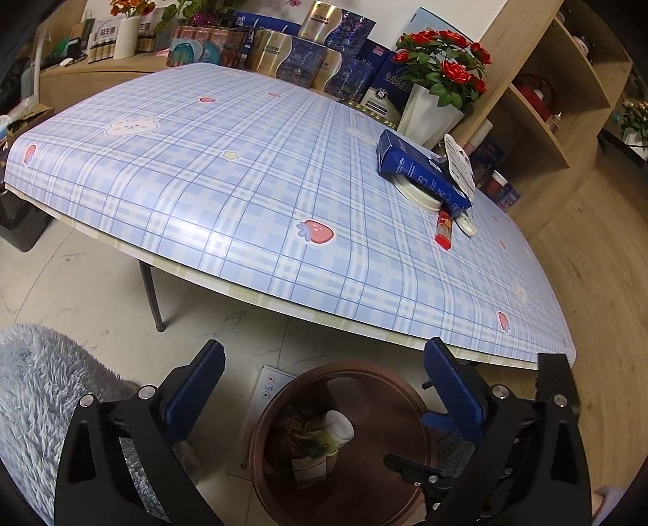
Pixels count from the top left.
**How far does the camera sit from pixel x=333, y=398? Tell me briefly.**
Depth: 39.7cm.

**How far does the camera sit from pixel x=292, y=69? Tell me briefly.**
Depth: 60.9cm.

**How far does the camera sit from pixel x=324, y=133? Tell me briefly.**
Depth: 33.9cm.

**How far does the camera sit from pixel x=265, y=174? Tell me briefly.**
Depth: 21.2cm.

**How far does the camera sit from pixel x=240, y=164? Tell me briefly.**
Depth: 20.8cm.

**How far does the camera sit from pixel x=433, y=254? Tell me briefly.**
Depth: 25.3cm.

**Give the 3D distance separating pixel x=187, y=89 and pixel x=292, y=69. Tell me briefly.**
Estimated: 49.1cm.

